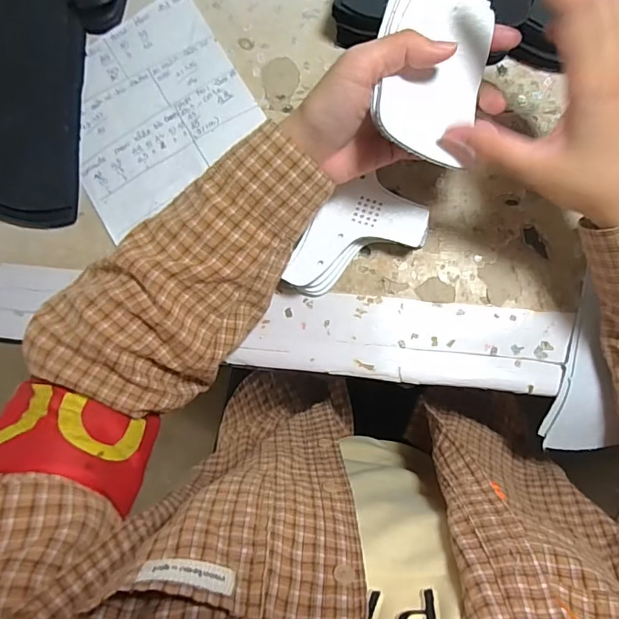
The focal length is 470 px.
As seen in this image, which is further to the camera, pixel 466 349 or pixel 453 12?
pixel 466 349

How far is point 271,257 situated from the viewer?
0.313 m

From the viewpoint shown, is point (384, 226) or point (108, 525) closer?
point (108, 525)

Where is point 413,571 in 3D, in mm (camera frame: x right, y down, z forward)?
(55, 134, 232)

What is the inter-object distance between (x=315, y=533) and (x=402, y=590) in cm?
5.1

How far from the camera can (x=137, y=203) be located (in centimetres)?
38.1

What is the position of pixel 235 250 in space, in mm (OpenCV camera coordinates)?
(-43, -36, 299)

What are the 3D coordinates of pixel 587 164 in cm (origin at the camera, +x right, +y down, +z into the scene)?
(14.7, -7.7, 22.8)

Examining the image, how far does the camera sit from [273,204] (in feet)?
0.962

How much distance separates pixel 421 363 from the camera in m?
0.335

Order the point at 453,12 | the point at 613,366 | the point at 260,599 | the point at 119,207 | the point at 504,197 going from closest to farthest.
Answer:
the point at 260,599 < the point at 453,12 < the point at 613,366 < the point at 504,197 < the point at 119,207

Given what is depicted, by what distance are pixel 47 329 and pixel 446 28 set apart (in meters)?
0.295

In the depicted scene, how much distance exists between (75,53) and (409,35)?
11.06 inches

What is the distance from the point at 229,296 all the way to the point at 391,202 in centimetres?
13.2

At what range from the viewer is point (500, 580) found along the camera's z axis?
20.0 centimetres

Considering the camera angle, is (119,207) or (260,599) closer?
(260,599)

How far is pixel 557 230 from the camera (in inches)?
13.07

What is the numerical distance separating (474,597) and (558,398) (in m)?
0.178

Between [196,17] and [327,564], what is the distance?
40.0cm

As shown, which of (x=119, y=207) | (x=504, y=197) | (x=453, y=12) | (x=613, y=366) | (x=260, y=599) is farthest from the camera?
(x=119, y=207)

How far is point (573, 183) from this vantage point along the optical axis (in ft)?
0.767

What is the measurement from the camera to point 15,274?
0.394m

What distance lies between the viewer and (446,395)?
0.511 m
